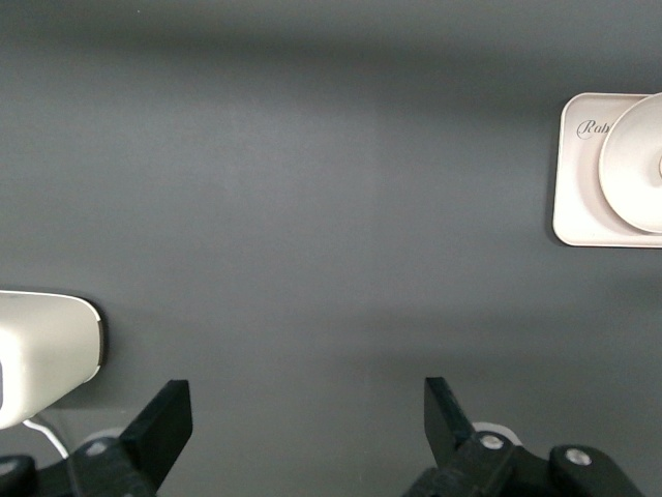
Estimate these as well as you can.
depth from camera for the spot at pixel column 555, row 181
about 59.4 cm
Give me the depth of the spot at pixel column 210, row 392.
about 62.1 cm
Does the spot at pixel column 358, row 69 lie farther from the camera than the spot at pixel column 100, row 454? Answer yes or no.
yes
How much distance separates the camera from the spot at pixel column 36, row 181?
about 58.7 cm
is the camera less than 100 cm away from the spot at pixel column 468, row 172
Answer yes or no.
yes
